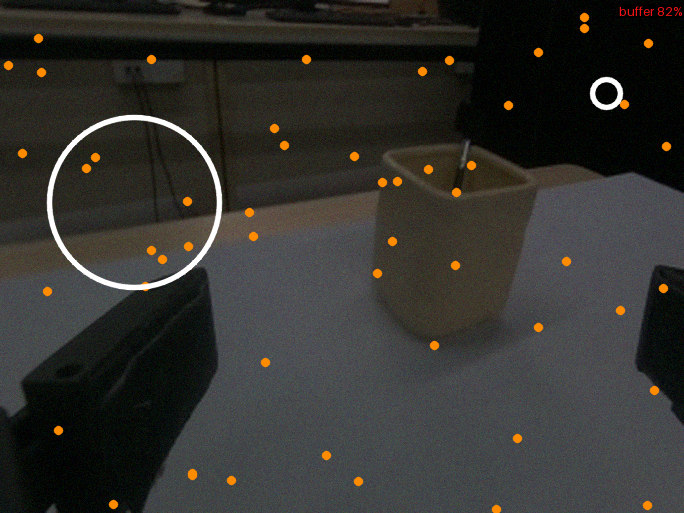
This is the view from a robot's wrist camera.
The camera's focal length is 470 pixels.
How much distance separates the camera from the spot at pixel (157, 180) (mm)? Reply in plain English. I'd estimate 1413 mm.
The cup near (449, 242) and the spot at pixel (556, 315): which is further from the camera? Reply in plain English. The spot at pixel (556, 315), by depth.
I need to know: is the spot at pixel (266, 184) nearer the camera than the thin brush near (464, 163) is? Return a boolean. False
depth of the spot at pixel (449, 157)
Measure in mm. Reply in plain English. I'd say 328 mm.
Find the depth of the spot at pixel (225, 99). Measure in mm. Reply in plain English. Roughly 1429 mm from the viewpoint.
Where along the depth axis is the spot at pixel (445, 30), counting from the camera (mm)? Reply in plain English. The camera is 1547 mm from the spot at pixel (445, 30).
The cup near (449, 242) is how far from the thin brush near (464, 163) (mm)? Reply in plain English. Looks like 85 mm.
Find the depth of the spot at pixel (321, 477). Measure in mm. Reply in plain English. Roughly 224 mm.
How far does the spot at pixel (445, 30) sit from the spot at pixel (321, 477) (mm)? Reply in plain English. That's roughly 1626 mm.
